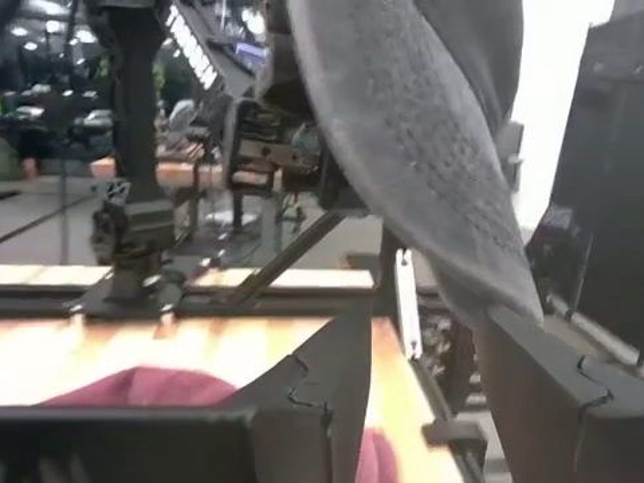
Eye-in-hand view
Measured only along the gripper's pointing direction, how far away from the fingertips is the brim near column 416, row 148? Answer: 13 millimeters forward.
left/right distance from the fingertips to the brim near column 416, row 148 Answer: Looks like 3 millimeters left.
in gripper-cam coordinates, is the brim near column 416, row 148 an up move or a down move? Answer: Up, toward the brim near column 416, row 148.
